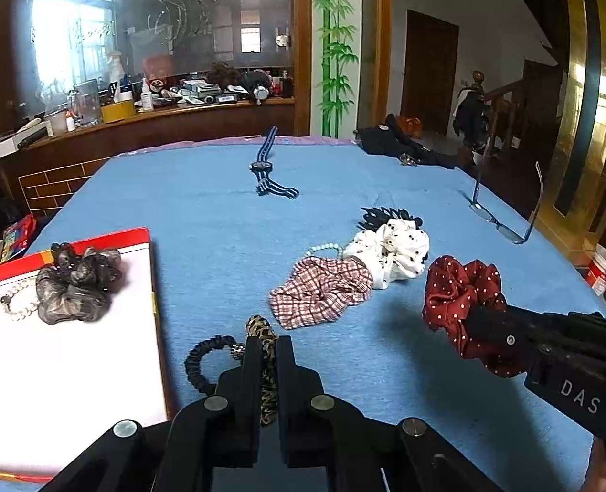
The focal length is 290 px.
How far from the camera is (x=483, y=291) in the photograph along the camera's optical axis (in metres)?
0.154

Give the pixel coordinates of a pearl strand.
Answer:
[322, 251]

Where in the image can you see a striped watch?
(263, 172)

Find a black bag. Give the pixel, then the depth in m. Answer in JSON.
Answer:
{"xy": [406, 143], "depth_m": 0.671}

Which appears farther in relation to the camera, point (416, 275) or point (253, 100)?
point (253, 100)

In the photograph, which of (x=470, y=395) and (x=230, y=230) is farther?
(x=230, y=230)

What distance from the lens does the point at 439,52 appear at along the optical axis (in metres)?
3.544

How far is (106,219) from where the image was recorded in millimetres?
379

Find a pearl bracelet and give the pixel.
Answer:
(15, 303)

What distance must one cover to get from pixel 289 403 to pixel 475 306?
0.426 ft

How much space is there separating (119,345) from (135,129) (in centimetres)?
75.8

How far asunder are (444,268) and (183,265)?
25.9 centimetres

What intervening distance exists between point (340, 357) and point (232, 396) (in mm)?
160

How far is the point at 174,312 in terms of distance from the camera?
0.247 meters

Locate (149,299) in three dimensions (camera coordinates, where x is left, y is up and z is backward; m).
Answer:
(0.146, -0.050, -0.250)

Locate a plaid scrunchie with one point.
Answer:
(320, 291)

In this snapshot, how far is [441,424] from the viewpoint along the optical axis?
174mm

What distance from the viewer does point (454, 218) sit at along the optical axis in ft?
1.443

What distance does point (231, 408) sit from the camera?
7.2 cm

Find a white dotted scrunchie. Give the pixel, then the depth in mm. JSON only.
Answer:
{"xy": [396, 251], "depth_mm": 290}

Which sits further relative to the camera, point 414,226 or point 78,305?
point 414,226

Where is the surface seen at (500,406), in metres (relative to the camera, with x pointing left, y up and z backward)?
(-0.175, -0.130, -0.181)

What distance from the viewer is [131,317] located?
22.8 centimetres
